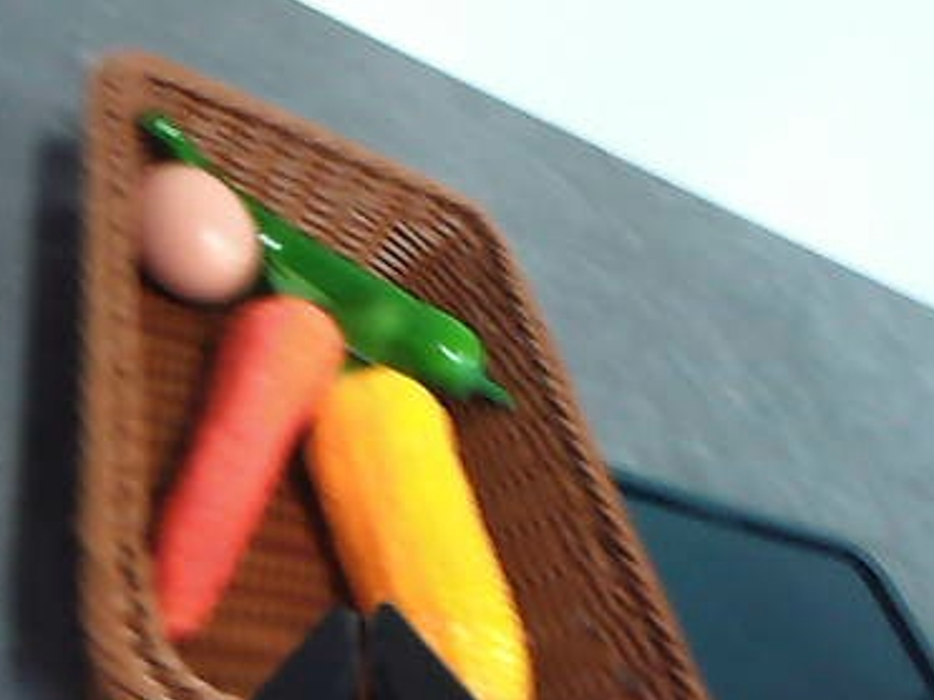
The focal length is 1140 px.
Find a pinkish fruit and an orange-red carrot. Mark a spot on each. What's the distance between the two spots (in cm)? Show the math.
Pinkish fruit: pixel (197, 230), depth ≈ 41.8 cm
Orange-red carrot: pixel (245, 457), depth ≈ 34.9 cm
Offset across the image ≈ 8.1 cm
Depth offset = 41.8 - 34.9 = 6.9 cm
Total distance = √(offset across the image² + depth offset²) = √(8.1² + 6.9²) = 10.6 cm
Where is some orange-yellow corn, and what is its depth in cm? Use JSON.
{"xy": [421, 542], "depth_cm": 34.7}
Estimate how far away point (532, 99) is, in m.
0.870
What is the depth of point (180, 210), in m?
0.418
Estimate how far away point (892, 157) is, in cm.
97.3
